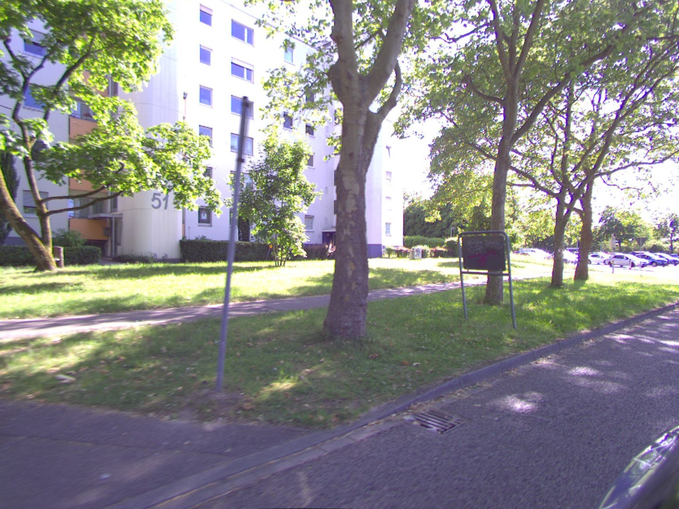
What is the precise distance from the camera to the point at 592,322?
8.46 metres

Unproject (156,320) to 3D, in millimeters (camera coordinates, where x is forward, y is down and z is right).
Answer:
(7349, 1135, -3280)

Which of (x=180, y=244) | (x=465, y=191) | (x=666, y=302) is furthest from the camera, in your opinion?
(x=465, y=191)

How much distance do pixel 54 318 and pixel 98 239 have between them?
64.7 ft

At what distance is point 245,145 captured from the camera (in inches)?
154

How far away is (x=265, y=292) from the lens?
11.9 metres

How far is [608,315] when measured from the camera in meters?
9.41

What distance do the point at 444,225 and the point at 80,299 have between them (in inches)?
2264

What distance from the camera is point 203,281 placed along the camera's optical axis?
1282cm

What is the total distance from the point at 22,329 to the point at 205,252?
59.0ft

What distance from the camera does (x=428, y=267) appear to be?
2691 cm

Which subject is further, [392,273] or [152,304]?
[392,273]

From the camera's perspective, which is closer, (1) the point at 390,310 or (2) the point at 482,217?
(1) the point at 390,310

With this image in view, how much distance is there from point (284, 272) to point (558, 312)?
435 inches

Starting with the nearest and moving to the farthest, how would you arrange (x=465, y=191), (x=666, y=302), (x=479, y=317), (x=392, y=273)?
(x=479, y=317)
(x=666, y=302)
(x=392, y=273)
(x=465, y=191)

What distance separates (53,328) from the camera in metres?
6.29

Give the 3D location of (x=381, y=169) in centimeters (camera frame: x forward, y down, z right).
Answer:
(3844, -747, 374)

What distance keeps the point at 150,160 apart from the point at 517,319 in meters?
9.91

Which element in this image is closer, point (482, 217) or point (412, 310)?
point (412, 310)

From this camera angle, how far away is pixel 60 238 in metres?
18.7

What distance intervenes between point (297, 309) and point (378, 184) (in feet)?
101

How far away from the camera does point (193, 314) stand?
818cm

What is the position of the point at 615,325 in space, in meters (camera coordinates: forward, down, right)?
(8.90, 1.36, 5.50)
